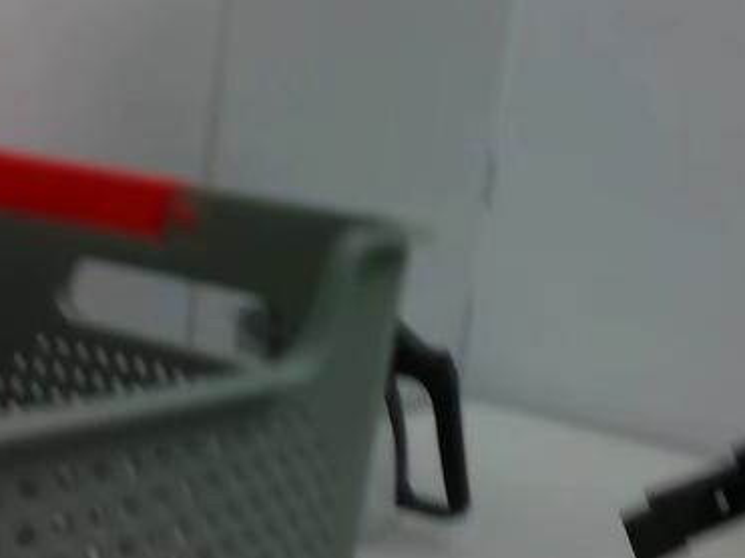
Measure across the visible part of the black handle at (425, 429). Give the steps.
Physical span ≈ 9.7 cm
Opposite edges: (417, 338), (434, 516)
Apparent span = √((434 - 417)² + (516 - 338)²) = 179 px
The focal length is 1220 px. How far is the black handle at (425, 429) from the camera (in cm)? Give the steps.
Depth = focal length × physical span / apparent span = 1220 × 9.7 / 179 = 66.1 cm
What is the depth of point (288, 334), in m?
0.43
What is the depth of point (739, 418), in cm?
91.8
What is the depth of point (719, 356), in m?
0.92
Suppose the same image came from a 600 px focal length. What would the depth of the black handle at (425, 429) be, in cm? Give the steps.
Depth = focal length × physical span / apparent span = 600 × 9.7 / 179 = 32.5 cm
